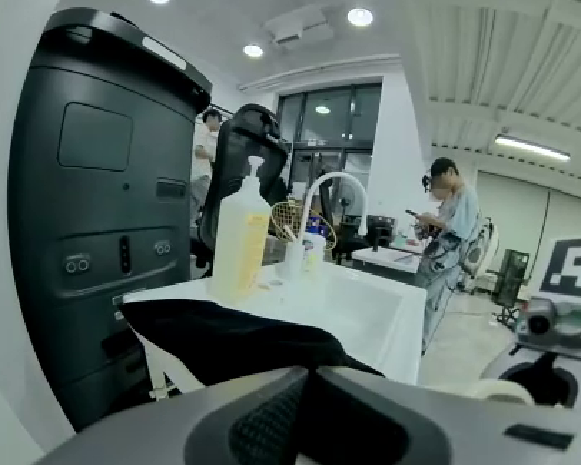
Which of the spot at pixel column 281, row 146 and the spot at pixel column 437, row 143 is at the front, depth-wise?
the spot at pixel column 281, row 146
Find the distance between the spot at pixel column 232, row 306 and the spot at pixel column 225, row 146. Answer in mm.
730 millimeters
Find the distance between the spot at pixel column 311, row 86 and the camera. Answer in mm.
5613 millimeters
what is distance between the spot at pixel column 437, row 143 and the spot at pixel column 136, row 241
Answer in mm.
5212 millimeters
For this image, is the spot at pixel column 369, row 102 less than 10000 millimeters away from the camera? Return a boolean.
true
